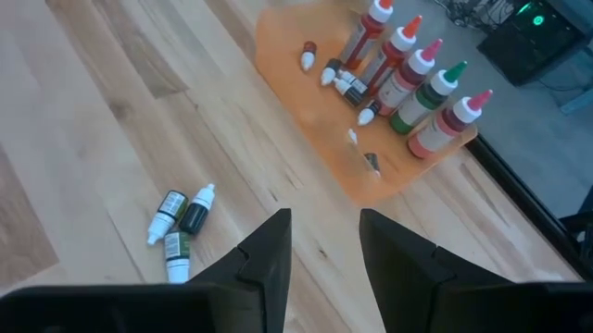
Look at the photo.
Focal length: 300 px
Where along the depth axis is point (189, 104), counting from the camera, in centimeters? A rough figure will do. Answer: Roughly 33cm
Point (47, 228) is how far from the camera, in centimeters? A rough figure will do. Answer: Roughly 24cm
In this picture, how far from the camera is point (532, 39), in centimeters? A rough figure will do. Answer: Roughly 214cm
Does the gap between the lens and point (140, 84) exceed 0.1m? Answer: Yes
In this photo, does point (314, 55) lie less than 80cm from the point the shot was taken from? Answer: Yes
